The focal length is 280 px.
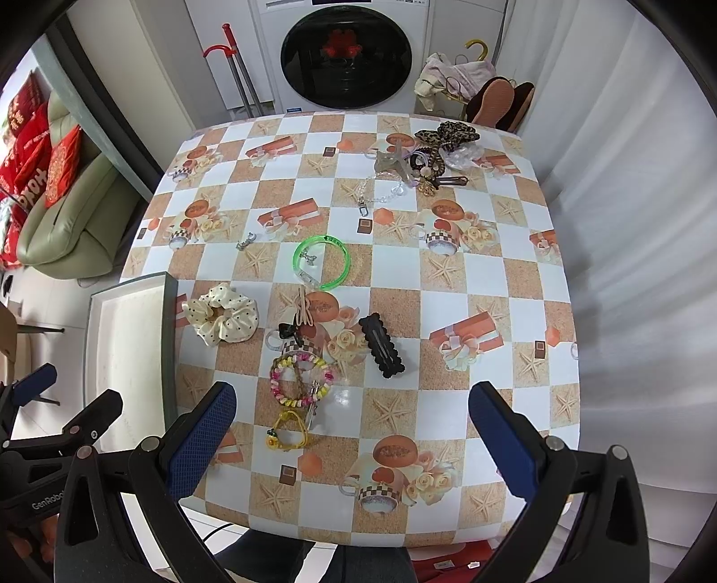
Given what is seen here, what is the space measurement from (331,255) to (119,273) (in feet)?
4.362

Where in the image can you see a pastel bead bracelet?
(303, 375)

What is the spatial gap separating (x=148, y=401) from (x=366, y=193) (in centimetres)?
46.8

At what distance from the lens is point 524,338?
1.079ft

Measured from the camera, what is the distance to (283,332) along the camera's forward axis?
328 millimetres

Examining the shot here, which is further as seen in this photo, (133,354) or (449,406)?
(133,354)

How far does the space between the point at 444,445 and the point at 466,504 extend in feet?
0.309

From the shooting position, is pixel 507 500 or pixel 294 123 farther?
pixel 294 123

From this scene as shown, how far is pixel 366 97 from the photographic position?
86.8cm

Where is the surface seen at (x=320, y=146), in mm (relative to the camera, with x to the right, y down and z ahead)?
(-57, -293, 445)

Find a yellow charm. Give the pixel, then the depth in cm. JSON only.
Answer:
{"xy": [287, 433], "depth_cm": 30.6}

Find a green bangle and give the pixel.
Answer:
[321,263]

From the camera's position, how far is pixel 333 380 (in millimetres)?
324

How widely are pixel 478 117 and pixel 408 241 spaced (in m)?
0.623

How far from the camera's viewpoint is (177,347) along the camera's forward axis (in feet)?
1.129

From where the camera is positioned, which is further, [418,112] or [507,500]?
[418,112]

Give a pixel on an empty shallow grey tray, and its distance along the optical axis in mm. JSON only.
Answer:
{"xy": [130, 341], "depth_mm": 342}

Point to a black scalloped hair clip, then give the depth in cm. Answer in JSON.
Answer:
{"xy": [382, 344], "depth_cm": 32.8}

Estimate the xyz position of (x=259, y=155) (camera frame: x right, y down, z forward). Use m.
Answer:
(-0.174, -0.286, 0.448)

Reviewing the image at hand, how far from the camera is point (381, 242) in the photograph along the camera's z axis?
380 mm

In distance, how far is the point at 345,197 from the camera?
40.8 cm

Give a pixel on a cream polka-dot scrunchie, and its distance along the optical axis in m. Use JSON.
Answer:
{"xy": [221, 313], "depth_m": 0.343}

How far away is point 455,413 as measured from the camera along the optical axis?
0.305 metres
